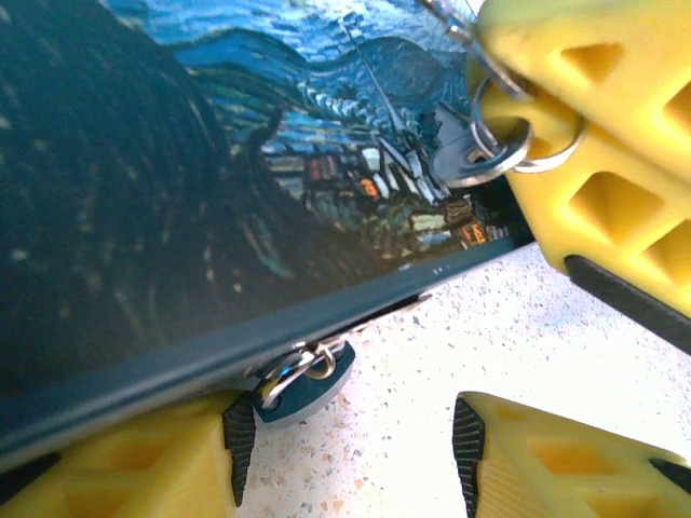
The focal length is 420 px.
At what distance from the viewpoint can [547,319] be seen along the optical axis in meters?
0.240

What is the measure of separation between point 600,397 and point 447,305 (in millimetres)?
132

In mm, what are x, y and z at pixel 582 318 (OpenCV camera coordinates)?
(154, 39, 271)

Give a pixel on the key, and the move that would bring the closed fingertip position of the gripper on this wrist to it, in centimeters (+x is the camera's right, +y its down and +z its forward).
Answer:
(459, 157), offset (1.7, -5.0, -2.7)

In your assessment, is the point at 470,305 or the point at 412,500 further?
the point at 470,305

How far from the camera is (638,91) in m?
0.046

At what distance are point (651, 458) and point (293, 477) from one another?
0.266 ft

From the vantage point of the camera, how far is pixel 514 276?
23.7 centimetres

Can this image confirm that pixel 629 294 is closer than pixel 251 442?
Yes

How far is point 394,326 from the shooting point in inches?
6.23

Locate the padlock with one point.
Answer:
(306,385)

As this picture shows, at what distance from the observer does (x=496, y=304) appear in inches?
8.31

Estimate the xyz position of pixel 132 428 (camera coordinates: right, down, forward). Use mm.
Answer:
(-36, 29, 71)

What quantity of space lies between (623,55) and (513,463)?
5.5 cm

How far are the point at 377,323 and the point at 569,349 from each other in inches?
5.91

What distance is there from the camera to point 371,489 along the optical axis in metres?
0.123

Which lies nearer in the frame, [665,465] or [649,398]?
[665,465]

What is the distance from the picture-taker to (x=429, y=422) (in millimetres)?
148

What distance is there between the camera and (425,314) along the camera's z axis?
0.568ft

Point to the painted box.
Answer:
(162, 194)
